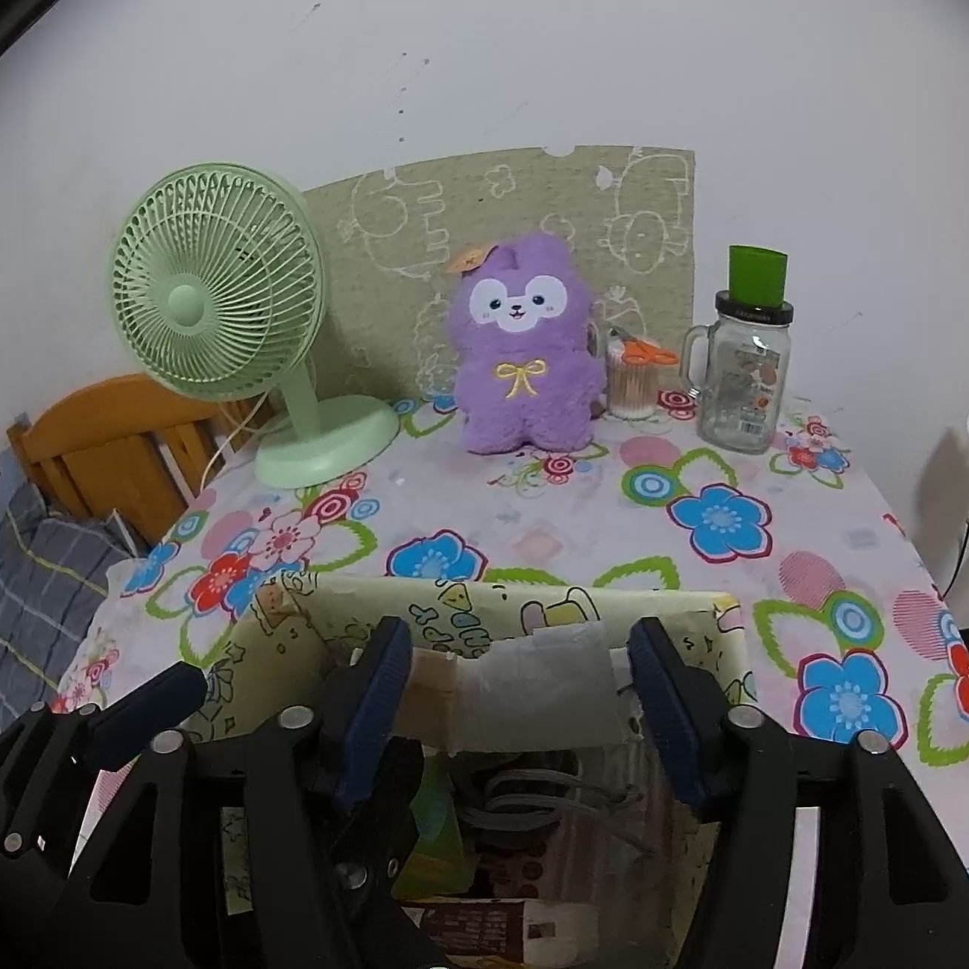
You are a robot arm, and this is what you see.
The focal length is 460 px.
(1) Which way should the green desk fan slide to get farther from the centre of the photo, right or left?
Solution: Left
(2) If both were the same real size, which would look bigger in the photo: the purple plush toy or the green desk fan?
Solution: The green desk fan
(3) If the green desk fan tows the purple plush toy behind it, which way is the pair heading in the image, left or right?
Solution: Left
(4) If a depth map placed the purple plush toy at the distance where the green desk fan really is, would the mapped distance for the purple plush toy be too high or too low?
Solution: Too low
